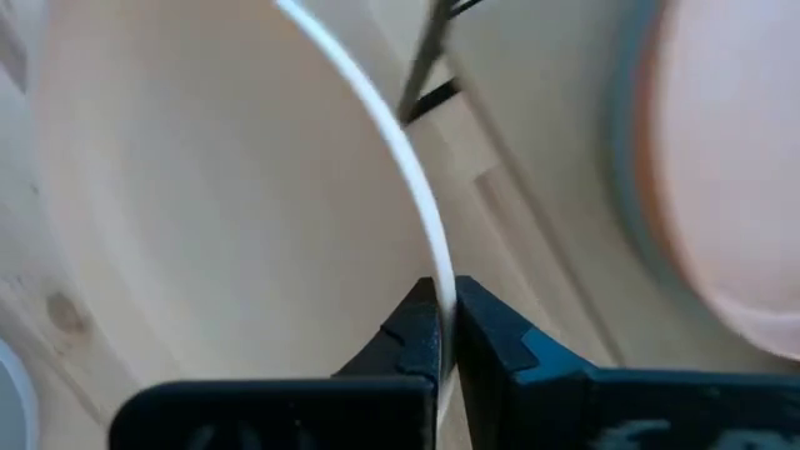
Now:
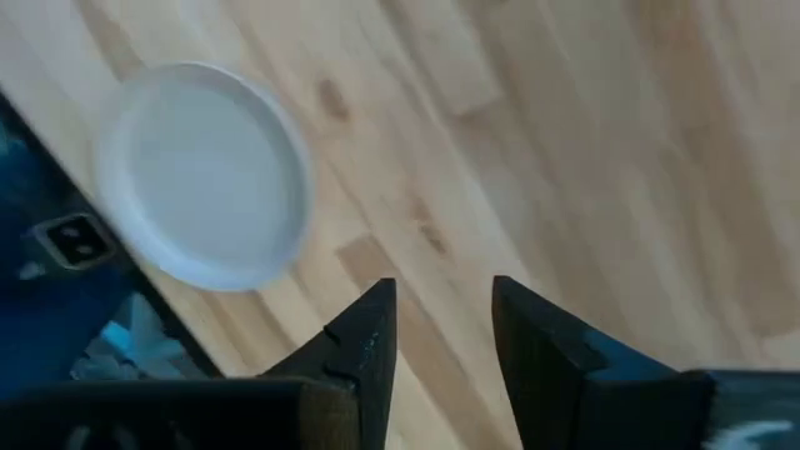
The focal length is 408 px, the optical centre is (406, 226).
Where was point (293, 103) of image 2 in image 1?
[14, 320]
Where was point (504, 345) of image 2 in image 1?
on the gripper
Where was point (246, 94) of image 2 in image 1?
out of view
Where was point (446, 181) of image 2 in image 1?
hidden
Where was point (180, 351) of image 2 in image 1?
out of view
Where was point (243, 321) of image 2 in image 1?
out of view
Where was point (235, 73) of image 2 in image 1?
out of view
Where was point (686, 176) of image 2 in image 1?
hidden
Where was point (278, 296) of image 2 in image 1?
out of view
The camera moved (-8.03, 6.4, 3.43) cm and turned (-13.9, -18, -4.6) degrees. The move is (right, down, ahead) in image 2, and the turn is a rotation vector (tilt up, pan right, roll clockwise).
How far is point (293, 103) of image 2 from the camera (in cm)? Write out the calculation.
Same point in image 1: (14, 320)
Lens distortion: small
With the camera's turn undone = (14, 320) rotated by (13.9, 18, 4.6) degrees = (211, 190)
Disparity in y = 190 - 103 = 87 px
Pixels from centre = 190 - 226 = -36 px
Depth = (focal length * move down - pixels from centre * move ahead) / disparity = (408 * 6.4 - (-36) * 3.43) / 87 = (2611.2 - (-123.48)) / 87 = 2734.68 / 87 = 31.4 cm
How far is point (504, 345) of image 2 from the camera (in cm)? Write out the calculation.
Same point in image 1: it moves with the camera, so can't triangulate
Depth by eye: about 9.5 cm
